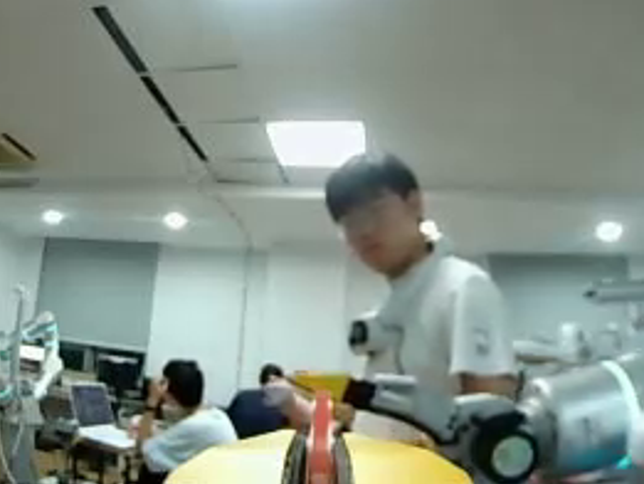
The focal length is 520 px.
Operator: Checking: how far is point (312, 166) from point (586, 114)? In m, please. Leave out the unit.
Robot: 1.98
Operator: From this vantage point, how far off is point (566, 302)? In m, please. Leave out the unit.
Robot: 4.97
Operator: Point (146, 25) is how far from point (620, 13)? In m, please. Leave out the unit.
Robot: 2.22
